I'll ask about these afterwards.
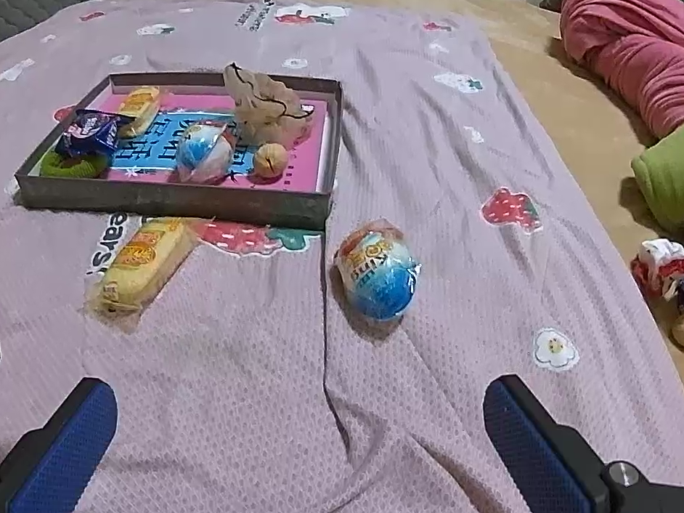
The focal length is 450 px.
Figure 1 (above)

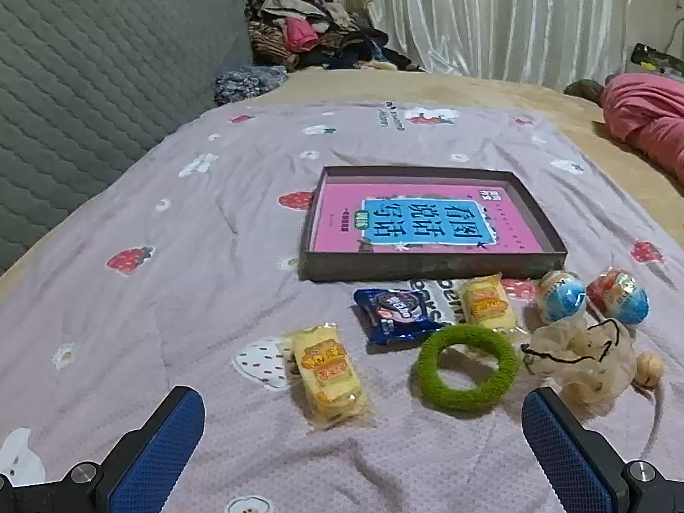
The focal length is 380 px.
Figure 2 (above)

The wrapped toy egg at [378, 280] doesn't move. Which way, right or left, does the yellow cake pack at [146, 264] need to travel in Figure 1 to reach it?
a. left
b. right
b. right
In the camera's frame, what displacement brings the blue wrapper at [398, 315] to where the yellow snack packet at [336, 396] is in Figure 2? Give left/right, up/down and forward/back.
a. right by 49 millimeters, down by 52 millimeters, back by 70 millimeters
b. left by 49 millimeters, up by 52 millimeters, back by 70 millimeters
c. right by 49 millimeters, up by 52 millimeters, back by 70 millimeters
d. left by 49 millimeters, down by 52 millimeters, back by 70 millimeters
d. left by 49 millimeters, down by 52 millimeters, back by 70 millimeters
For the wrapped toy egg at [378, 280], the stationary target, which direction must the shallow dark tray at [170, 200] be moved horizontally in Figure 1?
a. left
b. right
b. right
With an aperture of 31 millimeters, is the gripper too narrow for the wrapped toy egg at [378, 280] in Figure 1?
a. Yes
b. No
a. Yes
